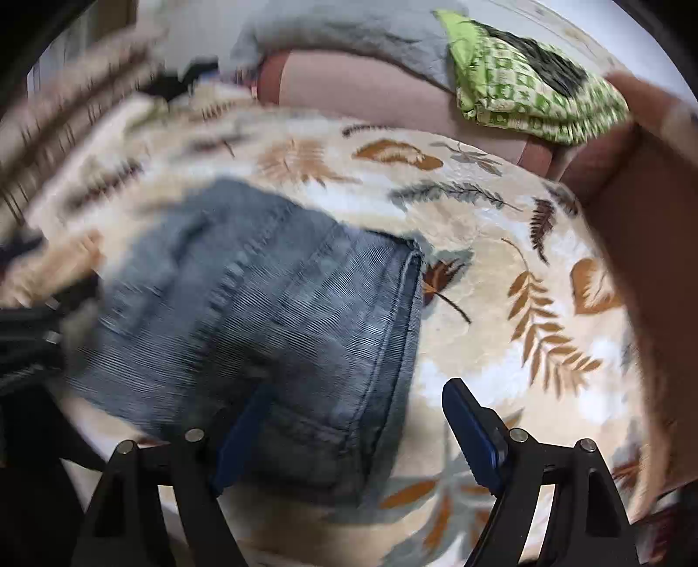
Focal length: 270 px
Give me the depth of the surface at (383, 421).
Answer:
approximately 14.2 cm
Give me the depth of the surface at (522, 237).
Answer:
approximately 30.8 cm
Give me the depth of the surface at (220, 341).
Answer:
approximately 13.1 cm
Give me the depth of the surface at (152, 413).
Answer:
approximately 9.7 cm
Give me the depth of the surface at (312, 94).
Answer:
approximately 50.0 cm
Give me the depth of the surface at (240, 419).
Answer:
approximately 7.8 cm
